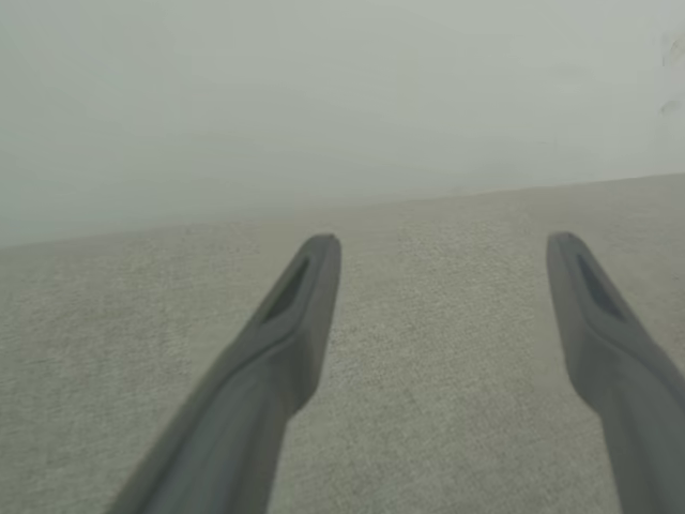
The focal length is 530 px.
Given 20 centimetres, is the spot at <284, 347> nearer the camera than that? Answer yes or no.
yes
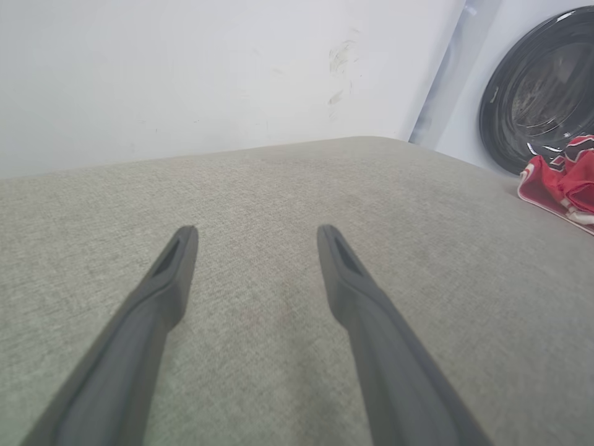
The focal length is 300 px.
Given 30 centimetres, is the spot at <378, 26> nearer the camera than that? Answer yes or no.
no
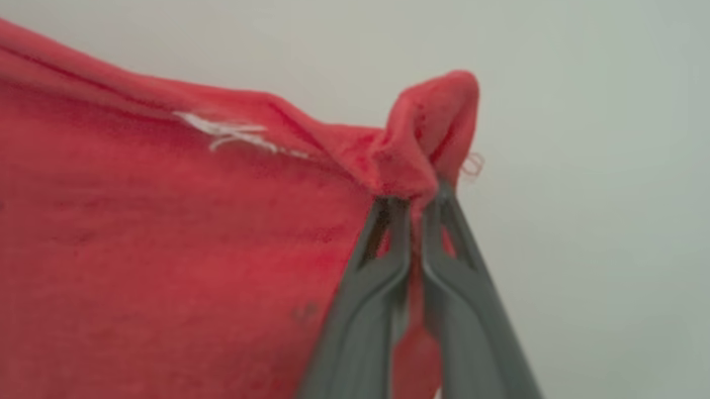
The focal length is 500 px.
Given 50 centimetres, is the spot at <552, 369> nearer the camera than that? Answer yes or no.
yes
